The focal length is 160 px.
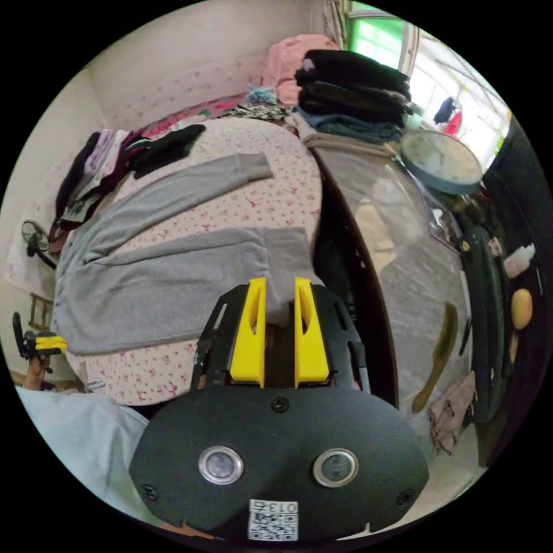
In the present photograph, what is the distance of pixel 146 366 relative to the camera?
232mm

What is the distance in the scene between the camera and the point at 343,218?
34.9 centimetres

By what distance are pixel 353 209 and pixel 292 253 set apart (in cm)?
17.5

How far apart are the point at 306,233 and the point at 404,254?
21.6 centimetres

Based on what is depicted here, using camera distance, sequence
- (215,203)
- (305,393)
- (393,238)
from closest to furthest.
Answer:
(305,393), (393,238), (215,203)

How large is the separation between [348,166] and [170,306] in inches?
22.02

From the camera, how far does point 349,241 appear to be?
338 mm

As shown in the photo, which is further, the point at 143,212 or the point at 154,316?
the point at 143,212

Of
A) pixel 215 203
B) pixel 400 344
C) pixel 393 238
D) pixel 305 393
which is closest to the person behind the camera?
pixel 305 393

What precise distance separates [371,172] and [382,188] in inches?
2.83

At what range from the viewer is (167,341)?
24.9 cm

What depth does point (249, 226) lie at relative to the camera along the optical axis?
1.075ft

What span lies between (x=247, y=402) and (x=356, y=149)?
2.118 ft

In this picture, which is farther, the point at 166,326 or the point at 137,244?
the point at 137,244

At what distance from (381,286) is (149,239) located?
21.12 inches

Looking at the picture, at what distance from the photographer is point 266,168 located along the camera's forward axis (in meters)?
0.377

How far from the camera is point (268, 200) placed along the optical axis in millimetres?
352

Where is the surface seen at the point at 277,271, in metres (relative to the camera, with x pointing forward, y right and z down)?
(0.274, 0.001, -0.016)

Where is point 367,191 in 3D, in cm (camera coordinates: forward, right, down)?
(33.0, 22.6, -22.1)

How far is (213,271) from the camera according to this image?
29.1cm

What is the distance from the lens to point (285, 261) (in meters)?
0.281

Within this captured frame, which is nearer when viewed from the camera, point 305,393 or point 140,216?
point 305,393

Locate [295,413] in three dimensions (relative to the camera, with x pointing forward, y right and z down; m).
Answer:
(0.042, 0.006, 0.044)
